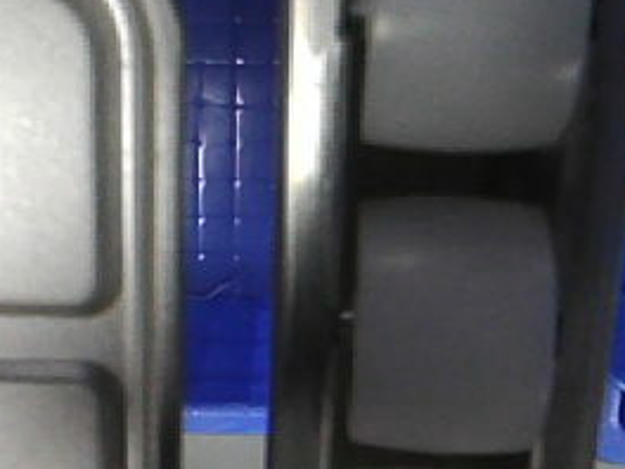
distance from camera to the point at (379, 467)?
15.6 cm
distance from camera to the point at (536, 86)?
13.6 cm
distance from camera to the point at (107, 358)?
13.2 cm
distance from camera to the point at (121, 46)?
12.3 cm
